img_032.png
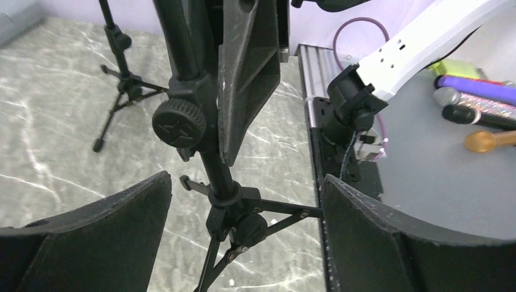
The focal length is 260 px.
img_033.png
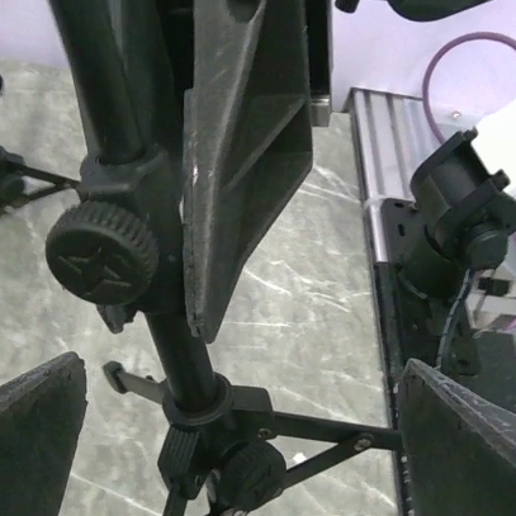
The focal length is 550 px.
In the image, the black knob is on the left.
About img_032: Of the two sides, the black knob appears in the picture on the left.
